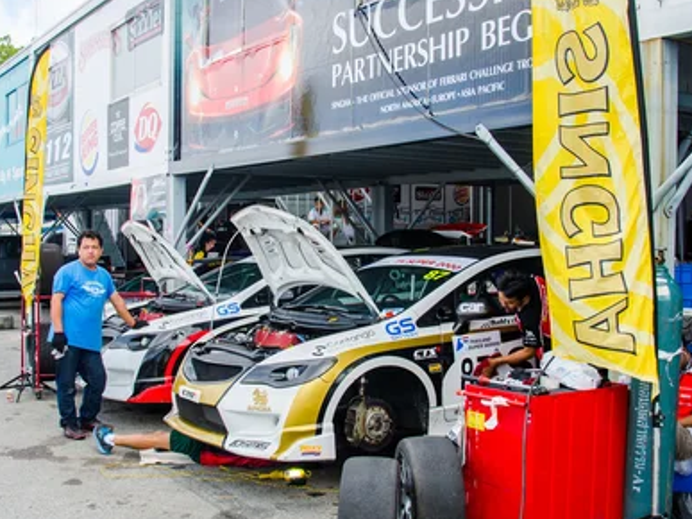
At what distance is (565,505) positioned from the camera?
4.24m

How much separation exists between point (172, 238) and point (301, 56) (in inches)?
131

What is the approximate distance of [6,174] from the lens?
60.7 feet

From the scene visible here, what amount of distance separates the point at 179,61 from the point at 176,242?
251cm

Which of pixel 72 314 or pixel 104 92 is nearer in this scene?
pixel 72 314

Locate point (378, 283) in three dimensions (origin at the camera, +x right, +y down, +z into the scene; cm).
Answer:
(27, 20, 684)

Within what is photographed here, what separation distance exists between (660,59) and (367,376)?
9.03 ft

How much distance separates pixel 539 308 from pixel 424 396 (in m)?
1.07

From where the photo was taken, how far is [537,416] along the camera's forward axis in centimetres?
412

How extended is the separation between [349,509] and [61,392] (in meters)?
4.11

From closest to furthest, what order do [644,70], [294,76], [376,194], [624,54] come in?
[624,54], [644,70], [294,76], [376,194]

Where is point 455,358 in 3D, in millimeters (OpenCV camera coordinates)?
(800, 729, 6044)

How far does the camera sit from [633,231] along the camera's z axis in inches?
161

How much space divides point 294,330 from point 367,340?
77 cm

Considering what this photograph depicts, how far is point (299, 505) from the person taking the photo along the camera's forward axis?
17.5 feet

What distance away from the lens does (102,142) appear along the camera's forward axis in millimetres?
13448

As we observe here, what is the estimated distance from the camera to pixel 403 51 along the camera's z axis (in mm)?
7245

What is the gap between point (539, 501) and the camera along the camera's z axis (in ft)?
13.6

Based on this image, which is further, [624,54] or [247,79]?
[247,79]

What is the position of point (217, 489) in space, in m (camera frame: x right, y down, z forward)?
(-0.89, 1.60, 5.67)

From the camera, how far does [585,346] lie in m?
4.26

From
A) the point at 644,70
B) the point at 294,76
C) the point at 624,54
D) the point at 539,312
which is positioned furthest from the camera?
the point at 294,76

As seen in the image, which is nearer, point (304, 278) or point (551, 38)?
point (551, 38)
